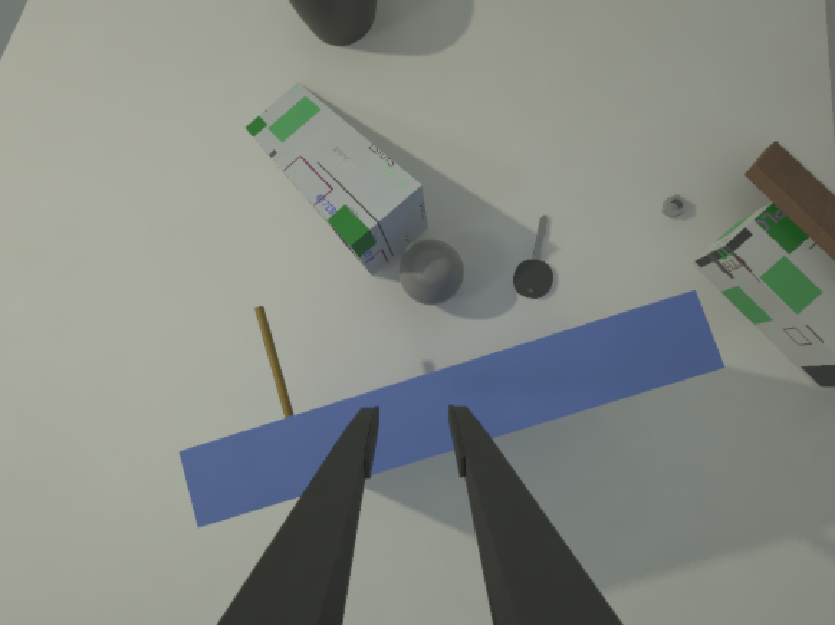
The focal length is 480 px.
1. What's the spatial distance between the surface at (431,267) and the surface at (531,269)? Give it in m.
0.078 m.
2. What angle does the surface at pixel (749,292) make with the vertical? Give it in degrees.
0 deg.
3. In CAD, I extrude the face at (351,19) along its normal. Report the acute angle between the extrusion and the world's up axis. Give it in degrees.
80 deg.
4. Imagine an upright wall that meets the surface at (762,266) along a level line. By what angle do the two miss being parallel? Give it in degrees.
90 deg.
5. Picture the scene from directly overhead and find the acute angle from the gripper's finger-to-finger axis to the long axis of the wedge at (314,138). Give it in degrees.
51 deg.
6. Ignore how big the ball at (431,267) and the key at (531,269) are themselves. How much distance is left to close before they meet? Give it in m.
0.037 m.
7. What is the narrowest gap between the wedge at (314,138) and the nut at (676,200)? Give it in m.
0.161 m.
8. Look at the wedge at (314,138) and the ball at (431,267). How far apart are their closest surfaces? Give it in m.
0.009 m.
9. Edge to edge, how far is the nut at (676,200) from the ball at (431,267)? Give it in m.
0.143 m.
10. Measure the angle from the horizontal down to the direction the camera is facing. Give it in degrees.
80 deg.
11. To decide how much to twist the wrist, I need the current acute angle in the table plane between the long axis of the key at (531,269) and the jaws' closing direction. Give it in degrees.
69 deg.
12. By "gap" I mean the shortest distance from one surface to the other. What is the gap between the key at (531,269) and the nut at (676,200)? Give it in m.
0.078 m.
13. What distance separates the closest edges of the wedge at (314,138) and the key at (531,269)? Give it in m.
0.068 m.
